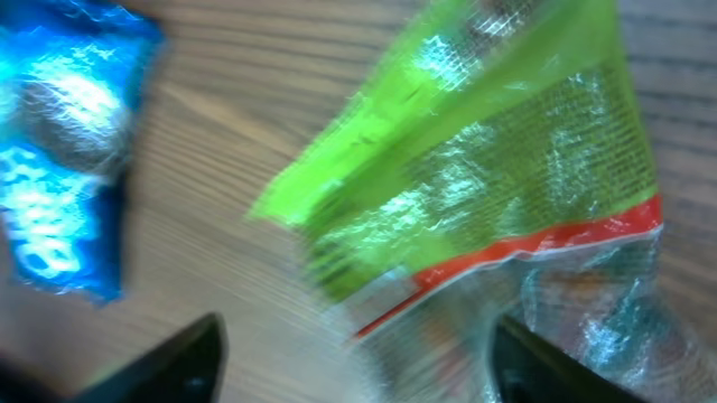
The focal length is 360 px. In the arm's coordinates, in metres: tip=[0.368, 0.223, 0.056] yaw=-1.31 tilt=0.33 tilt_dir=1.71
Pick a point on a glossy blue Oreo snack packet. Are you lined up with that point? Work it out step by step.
Glossy blue Oreo snack packet: at (78, 44)
Going straight down, the gripper lands at: (400, 239)
Gap right in the picture ~ -0.137 m
Gap up in the picture ~ 0.071 m
Picture right, in the arm's axes = (cos(yaw), sin(yaw)) = (cos(-1.31), sin(-1.31)) = (0.258, -0.966)
Picture up, in the arm's axes = (-sin(yaw), cos(yaw)) = (0.966, 0.258)
Move = gap right * picture right + gap up * picture up = -0.137 * (0.258, -0.966) + 0.071 * (0.966, 0.258) = (0.033, 0.151) m
Goal = tip + move = (0.368, 0.223) + (0.033, 0.151) = (0.401, 0.374) m
Distance to move = sqrt(0.033**2 + 0.151**2) = 0.155 m
Lined up (within 0.02 m)? 0.155 >= 0.02, so no
